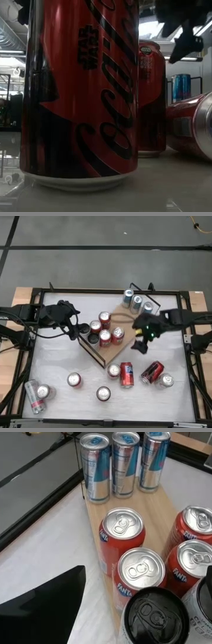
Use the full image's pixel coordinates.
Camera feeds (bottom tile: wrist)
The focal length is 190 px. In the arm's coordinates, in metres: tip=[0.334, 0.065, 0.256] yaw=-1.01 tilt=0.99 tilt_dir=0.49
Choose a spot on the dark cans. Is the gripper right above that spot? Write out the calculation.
Dark cans: pixel (143, 605)
Going straight down, the gripper lands at: (132, 607)
Offset right in the image ~ 0.010 m
Offset up in the image ~ 0.002 m
Image right, in the arm's axes = (cos(yaw), sin(yaw)) = (cos(-1.01), sin(-1.01)) = (0.532, -0.847)
Image up, in the arm's axes = (-sin(yaw), cos(yaw)) = (0.847, 0.532)
Move = offset right * image right + offset up * image up = 0.010 * (0.532, -0.847) + 0.002 * (0.847, 0.532) = (0.007, -0.007) m
Target = tip + move = (0.334, 0.065) + (0.007, -0.007) = (0.341, 0.058) m
Length of the move = sqrt(0.007**2 + (-0.007)**2) = 0.010 m
Lined up (within 0.02 m)? 0.010 < 0.02, so yes
